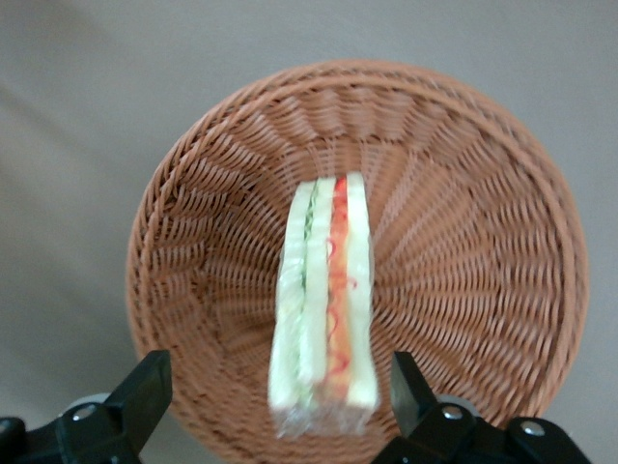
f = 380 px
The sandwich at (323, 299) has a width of 5.0 cm.
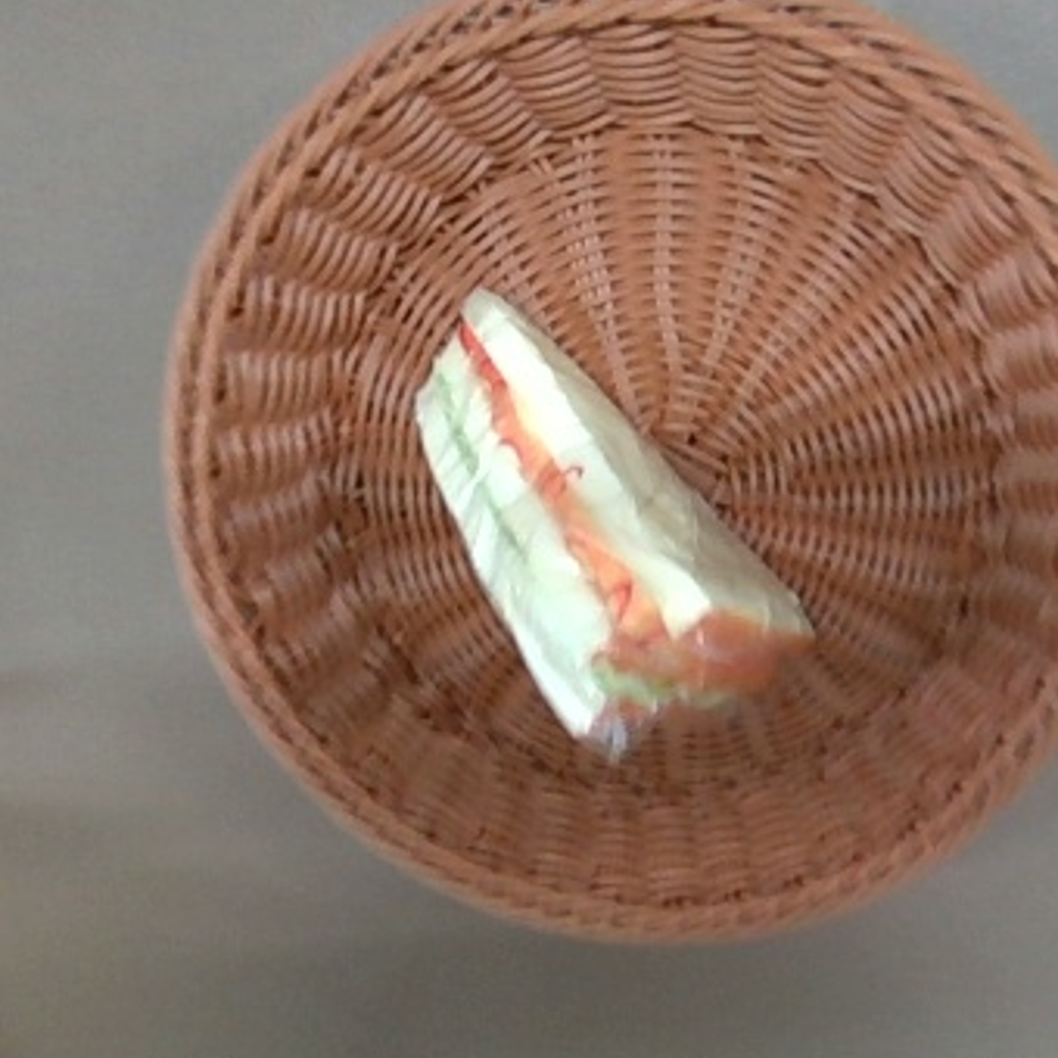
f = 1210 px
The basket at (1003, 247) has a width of 28.7 cm.
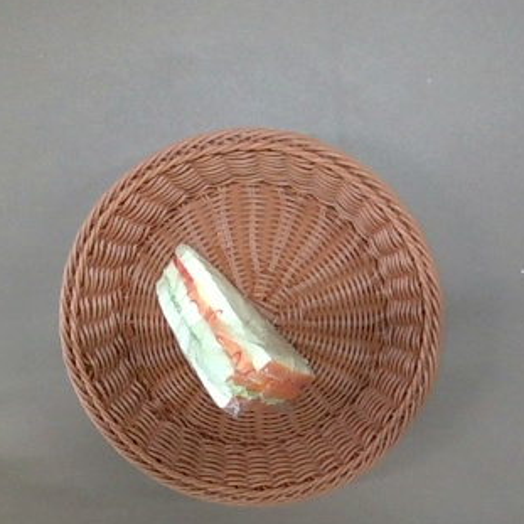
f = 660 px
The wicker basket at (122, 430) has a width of 29.2 cm.
